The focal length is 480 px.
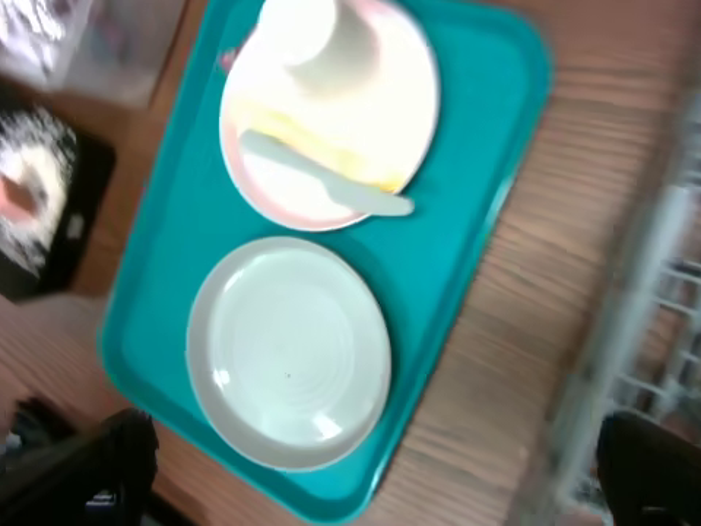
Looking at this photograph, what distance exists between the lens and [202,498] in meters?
0.441

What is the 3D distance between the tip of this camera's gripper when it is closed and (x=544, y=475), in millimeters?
268

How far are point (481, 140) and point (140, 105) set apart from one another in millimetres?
335

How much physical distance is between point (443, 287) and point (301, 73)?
185 millimetres

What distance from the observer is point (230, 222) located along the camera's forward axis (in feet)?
1.397

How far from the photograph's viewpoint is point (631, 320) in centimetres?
21.4

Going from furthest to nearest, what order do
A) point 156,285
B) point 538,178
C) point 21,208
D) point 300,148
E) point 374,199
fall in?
point 21,208
point 156,285
point 300,148
point 374,199
point 538,178

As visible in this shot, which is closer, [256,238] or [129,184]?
[256,238]

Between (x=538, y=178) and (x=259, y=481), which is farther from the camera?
(x=259, y=481)

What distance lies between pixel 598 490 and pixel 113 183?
19.10 inches

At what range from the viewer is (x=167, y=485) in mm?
457

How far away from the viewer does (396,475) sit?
36.6cm

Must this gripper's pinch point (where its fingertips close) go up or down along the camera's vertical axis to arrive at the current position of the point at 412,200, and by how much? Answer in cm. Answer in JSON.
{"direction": "up", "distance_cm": 8.1}

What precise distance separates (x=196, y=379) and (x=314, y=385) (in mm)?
109

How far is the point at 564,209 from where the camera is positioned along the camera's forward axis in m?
0.317

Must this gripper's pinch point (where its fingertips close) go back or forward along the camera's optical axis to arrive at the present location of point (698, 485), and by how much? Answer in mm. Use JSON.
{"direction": "back", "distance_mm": 30}

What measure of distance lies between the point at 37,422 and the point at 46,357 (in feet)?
0.224

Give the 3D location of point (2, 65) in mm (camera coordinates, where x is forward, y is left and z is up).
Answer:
(400, 285, 162)

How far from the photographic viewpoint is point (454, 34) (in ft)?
1.130

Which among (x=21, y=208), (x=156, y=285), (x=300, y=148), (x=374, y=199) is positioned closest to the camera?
(x=374, y=199)

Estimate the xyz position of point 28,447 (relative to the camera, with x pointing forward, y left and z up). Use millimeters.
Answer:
(501, 330, -190)

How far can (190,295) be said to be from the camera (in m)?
0.444

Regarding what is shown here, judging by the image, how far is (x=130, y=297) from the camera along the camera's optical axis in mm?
469

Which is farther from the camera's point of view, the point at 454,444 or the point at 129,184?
the point at 129,184

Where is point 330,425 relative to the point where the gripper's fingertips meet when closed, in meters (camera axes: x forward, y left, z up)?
(0.285, 0.020, -0.096)

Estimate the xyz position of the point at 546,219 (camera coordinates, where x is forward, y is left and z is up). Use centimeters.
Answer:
(32.2, -13.7, 3.0)

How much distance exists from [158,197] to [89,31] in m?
0.143
